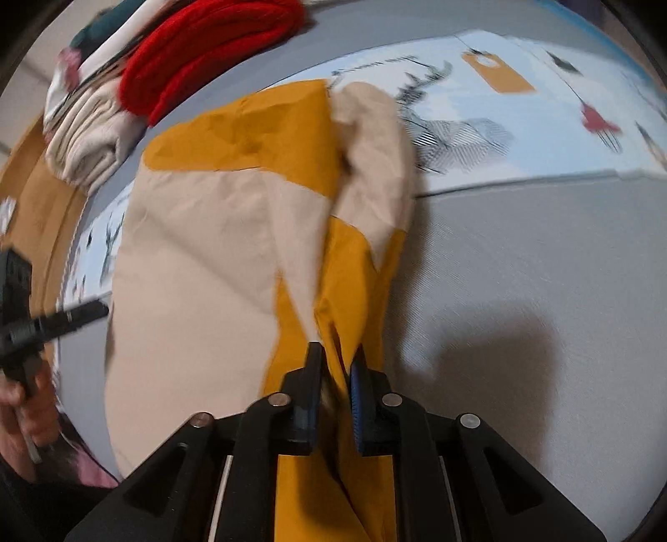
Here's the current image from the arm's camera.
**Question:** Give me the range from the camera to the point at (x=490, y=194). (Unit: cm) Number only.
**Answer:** 16

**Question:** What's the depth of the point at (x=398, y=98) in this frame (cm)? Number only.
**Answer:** 22

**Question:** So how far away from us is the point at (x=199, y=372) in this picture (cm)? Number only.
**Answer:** 11

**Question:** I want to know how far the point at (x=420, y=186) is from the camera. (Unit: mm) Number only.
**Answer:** 181

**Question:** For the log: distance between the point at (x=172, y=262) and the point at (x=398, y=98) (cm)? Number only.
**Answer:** 26

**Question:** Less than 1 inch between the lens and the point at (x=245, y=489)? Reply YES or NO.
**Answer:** NO

